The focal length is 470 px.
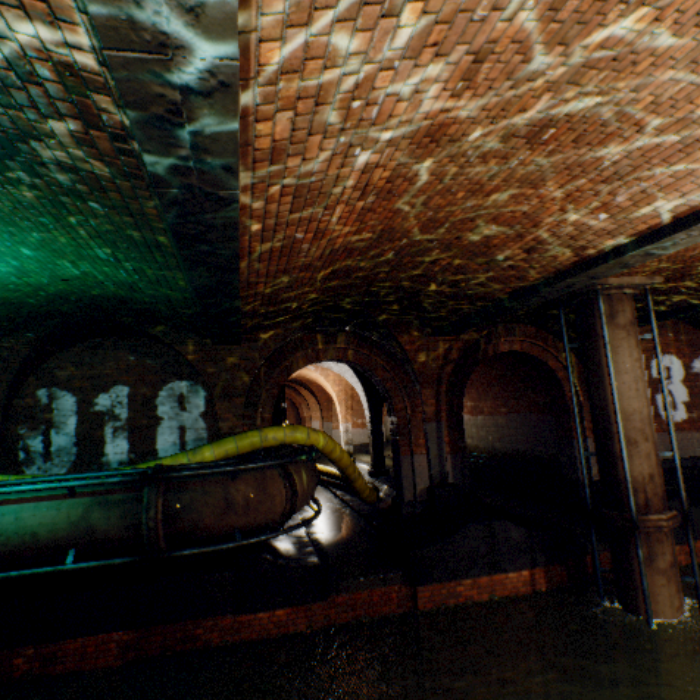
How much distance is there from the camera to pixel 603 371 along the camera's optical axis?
350 inches

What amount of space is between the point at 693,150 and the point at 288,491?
21.6ft

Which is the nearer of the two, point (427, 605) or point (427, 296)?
point (427, 296)

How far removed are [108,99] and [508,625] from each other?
427 inches

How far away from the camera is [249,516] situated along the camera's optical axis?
23.4 ft

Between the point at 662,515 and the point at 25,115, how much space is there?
10145mm

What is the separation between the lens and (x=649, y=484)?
8.50 metres

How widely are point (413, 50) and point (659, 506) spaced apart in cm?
897

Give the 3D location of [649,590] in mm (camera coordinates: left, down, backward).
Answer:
(-5139, 4115, -8323)

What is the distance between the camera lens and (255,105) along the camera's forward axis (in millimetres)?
2607

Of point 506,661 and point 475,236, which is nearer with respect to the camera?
point 475,236

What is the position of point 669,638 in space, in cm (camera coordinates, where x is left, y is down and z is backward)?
(-539, 486, -820)

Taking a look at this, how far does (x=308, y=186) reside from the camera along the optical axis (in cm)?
384

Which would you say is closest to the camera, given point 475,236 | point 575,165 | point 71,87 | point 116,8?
point 116,8

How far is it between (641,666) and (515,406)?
9.24 meters

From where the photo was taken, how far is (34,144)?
3.05 metres

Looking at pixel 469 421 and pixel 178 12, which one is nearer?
pixel 178 12

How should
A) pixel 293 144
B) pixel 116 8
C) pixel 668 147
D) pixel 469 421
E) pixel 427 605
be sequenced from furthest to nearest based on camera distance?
1. pixel 469 421
2. pixel 427 605
3. pixel 668 147
4. pixel 293 144
5. pixel 116 8

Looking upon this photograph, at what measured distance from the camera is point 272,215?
4.21 meters

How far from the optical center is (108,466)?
1037 cm

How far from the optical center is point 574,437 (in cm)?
1313

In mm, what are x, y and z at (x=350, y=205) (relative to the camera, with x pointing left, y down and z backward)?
(-1, -1411, -4511)

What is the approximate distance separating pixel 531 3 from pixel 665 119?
1.83 m
